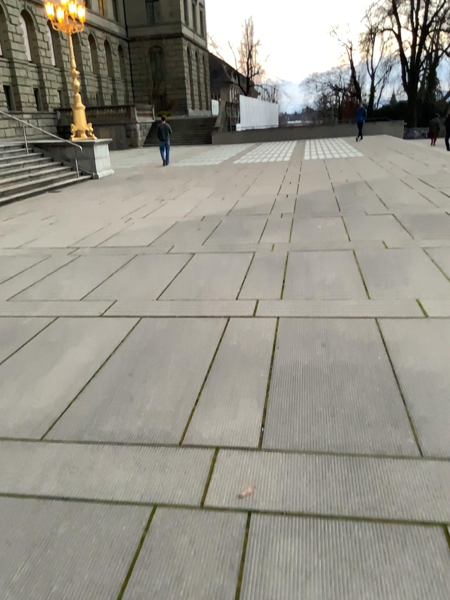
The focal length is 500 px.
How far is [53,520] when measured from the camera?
6.63ft

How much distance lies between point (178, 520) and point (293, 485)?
1.67 feet

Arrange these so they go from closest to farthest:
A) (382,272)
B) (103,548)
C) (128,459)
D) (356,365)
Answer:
(103,548) < (128,459) < (356,365) < (382,272)

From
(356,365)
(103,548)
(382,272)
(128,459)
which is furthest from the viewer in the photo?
(382,272)

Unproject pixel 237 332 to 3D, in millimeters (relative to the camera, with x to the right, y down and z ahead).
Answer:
(95, 294, 3705)

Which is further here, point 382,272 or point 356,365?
point 382,272

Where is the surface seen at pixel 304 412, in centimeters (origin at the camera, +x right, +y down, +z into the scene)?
(43, 64, 266)

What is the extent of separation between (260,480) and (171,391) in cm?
94

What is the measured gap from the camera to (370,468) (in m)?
2.21

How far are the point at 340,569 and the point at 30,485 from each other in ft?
4.49

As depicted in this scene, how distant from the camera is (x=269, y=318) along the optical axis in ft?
12.8

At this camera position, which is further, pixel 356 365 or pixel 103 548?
pixel 356 365

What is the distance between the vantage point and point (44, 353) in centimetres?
356

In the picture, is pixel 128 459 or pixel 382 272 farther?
pixel 382 272

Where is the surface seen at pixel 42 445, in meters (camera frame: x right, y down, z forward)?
(-0.92, 0.77, 2.52)

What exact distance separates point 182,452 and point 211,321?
1.66 meters

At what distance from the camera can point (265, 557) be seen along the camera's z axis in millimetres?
1792

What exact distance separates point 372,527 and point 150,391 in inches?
58.8

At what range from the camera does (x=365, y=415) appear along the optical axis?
261 centimetres

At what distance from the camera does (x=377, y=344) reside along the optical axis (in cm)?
339

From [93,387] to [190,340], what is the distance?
0.84 meters

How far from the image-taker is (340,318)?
3834 mm

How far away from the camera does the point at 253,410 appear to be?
8.87ft
